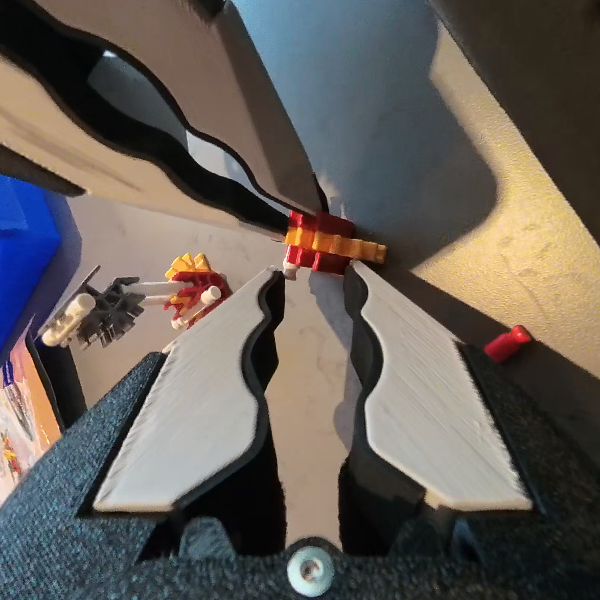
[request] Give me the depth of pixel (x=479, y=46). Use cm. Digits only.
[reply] 10.9
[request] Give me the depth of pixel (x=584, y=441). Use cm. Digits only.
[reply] 11.0
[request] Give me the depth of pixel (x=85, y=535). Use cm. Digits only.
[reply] 6.0
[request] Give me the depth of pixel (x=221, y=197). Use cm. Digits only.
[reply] 12.8
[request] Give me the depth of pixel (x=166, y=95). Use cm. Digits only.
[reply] 10.1
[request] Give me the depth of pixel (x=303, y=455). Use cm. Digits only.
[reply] 17.5
